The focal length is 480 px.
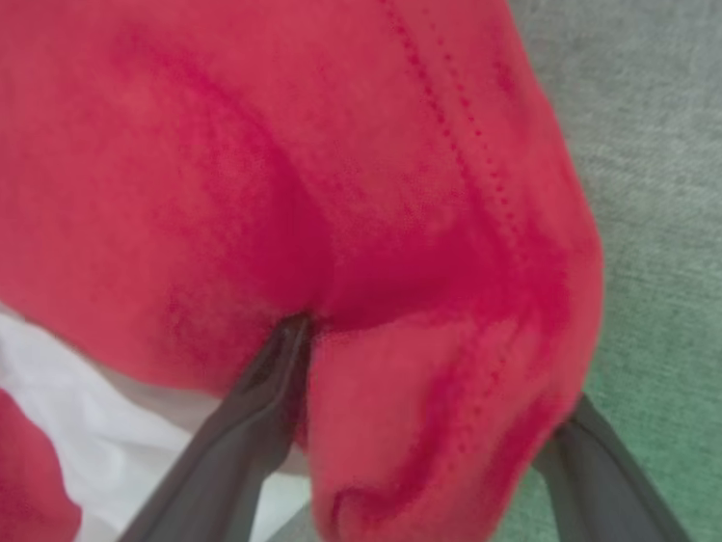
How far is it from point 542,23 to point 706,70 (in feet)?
0.096

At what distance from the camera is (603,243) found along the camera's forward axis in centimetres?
8.6

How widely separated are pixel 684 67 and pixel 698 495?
0.080 metres

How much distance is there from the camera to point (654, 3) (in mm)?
76

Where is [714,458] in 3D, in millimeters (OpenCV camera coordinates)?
(67, 36, 87)

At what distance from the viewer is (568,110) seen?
8.3 centimetres

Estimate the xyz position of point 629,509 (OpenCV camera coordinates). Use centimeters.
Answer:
(3.6, 3.2, 6.2)

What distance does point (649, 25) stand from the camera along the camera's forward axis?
0.077m

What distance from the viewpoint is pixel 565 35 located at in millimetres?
81

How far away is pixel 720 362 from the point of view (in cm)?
8.4

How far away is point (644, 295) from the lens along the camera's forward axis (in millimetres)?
85

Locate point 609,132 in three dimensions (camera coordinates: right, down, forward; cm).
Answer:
(4.5, -2.5, 8.2)

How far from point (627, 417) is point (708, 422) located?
14mm

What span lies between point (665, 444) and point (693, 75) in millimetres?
68

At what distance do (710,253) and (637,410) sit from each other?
0.033 m

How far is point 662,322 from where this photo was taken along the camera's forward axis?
85 millimetres

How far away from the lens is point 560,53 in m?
0.082
